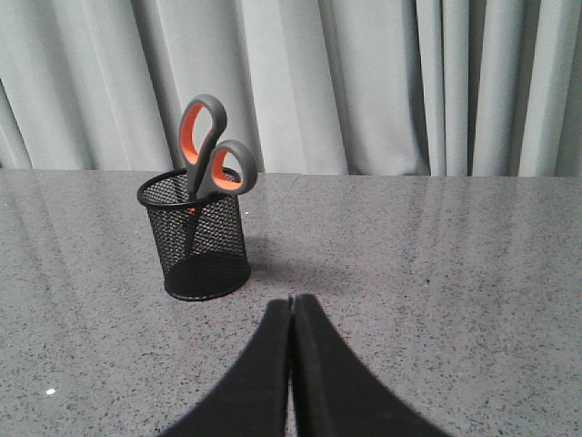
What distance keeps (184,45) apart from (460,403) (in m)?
0.563

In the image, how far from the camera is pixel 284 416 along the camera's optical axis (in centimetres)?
6.6

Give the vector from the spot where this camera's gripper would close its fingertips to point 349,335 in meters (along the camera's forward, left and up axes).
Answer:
(0.222, -0.041, -0.064)

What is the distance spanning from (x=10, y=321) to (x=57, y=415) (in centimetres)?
13.9

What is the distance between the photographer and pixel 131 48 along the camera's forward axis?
657mm

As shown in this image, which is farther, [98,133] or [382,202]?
[98,133]

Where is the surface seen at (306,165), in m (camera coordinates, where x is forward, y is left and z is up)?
(0.668, -0.019, 0.066)

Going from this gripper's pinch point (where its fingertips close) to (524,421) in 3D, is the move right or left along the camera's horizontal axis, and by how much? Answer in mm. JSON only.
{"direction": "right", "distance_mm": 133}

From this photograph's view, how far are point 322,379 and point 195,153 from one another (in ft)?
0.988

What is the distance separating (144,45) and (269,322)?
0.671 metres

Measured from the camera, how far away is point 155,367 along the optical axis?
1.069 ft

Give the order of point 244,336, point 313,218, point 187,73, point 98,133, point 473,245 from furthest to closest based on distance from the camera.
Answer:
point 98,133 > point 187,73 > point 313,218 > point 473,245 > point 244,336

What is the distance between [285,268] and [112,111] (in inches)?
17.71

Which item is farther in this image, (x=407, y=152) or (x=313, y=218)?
(x=407, y=152)

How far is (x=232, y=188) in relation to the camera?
0.328 meters

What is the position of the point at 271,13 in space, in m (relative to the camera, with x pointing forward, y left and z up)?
(0.586, 0.030, 0.256)

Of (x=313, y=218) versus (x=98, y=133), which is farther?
(x=98, y=133)

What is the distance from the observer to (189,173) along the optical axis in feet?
1.175

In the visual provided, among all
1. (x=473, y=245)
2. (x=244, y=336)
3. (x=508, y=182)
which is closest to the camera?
(x=244, y=336)

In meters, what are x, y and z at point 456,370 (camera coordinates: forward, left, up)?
(0.299, -0.108, -0.108)

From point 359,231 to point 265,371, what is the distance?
41.6 cm

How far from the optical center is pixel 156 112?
0.704m

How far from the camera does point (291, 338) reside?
91 millimetres

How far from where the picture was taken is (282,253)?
0.459 m

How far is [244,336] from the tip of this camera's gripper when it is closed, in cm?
24.4

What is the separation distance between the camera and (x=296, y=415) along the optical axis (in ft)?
0.311

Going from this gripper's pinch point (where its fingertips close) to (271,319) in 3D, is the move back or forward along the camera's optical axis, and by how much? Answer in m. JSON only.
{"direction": "back", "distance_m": 0.019}
